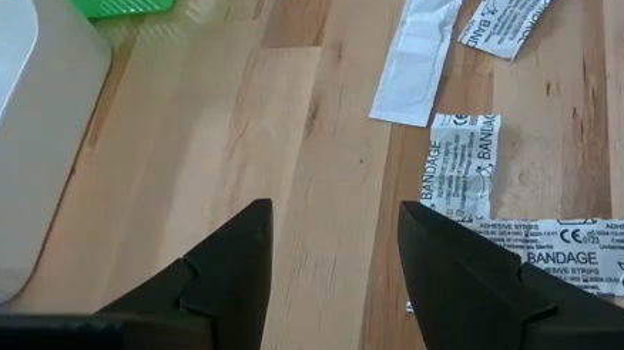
The camera sees the plain white sachet near [418, 63] at a depth of 0.23 meters.
From the viewpoint of this photo, point [16, 105] is 0.24 meters away.
Looking through the camera, point [163, 50] is about 0.29 meters away.
